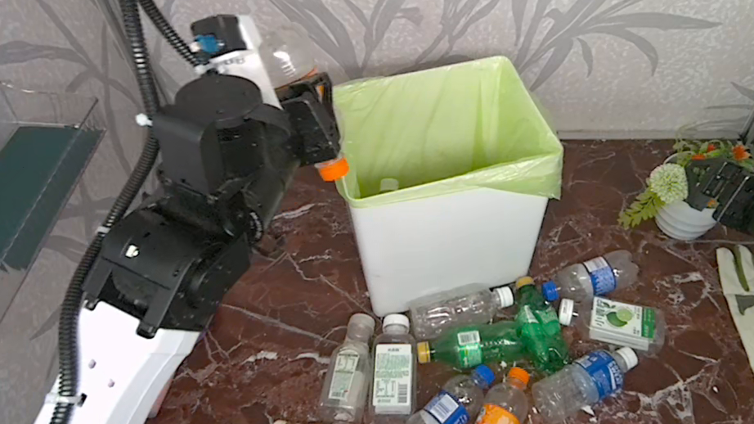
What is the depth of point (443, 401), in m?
0.839
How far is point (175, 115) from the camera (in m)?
0.392
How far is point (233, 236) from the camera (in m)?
0.419
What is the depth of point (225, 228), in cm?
42.5
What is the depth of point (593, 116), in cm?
125.8
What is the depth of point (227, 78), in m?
0.428
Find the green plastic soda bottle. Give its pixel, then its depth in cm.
(468, 345), 88.9 cm
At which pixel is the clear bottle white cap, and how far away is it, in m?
(443, 310), 0.933 m
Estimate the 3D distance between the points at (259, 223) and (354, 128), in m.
0.482
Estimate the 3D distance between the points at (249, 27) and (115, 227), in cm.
20.2
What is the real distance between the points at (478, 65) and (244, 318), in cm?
55.1
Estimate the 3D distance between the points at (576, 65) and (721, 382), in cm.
61.0
